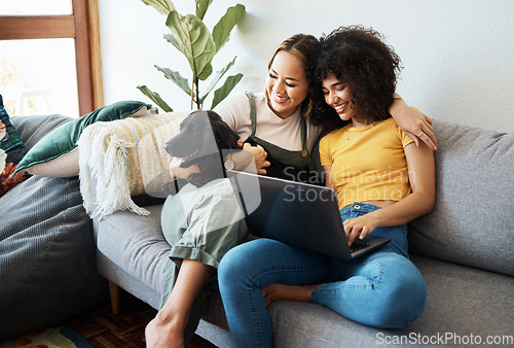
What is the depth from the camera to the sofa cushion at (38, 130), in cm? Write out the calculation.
Edges: (25, 149), (71, 117)
Real span across the view ≈ 25.5 cm
Span in pixels = √((71 - 25)² + (149 - 117)²) = 56 px
Focal length ≈ 500 px
Distance from the camera = focal length · real span / span in pixels = 500 · 25.5 / 56 = 227.7 cm
